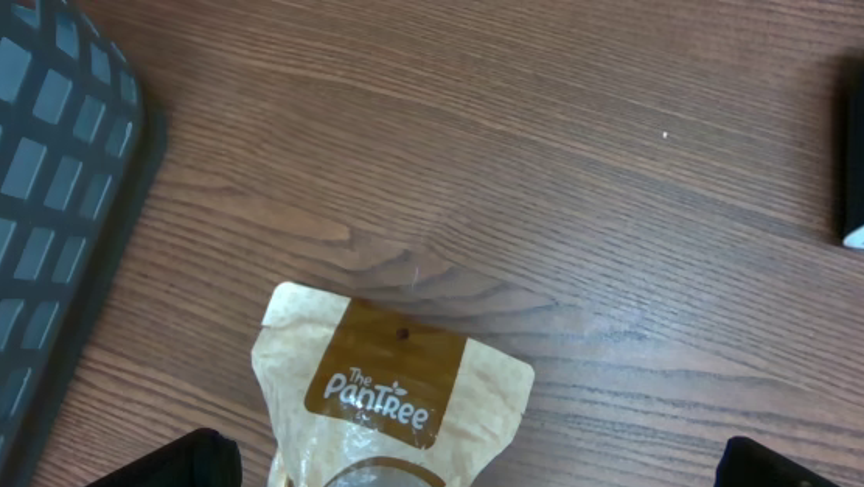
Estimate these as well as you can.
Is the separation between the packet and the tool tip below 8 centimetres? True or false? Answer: False.
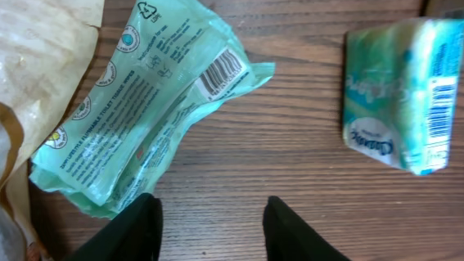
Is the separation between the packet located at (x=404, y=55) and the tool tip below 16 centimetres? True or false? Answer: True.
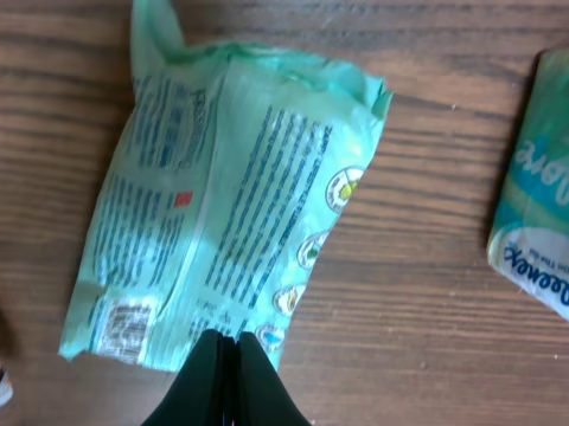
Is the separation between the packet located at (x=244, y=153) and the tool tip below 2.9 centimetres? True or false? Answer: False.
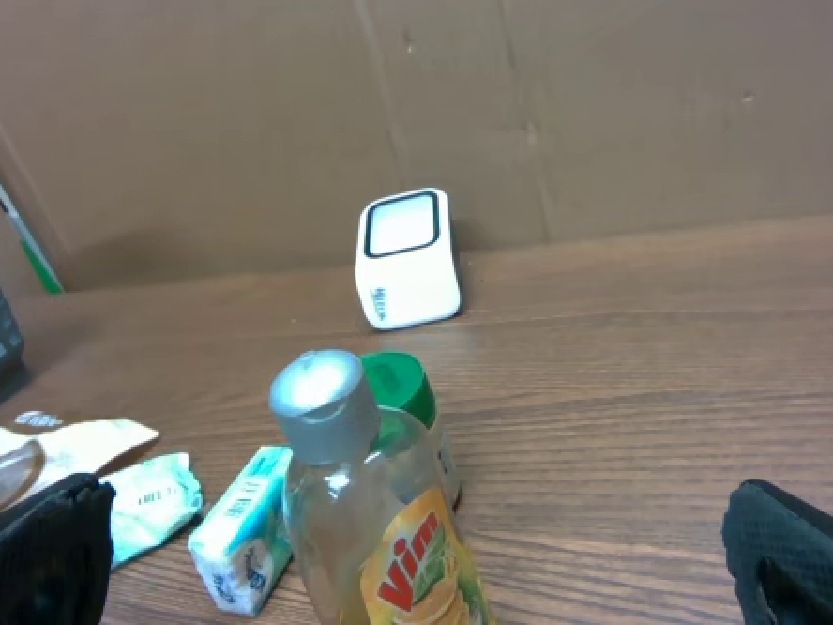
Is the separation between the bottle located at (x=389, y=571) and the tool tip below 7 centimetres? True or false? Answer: False.
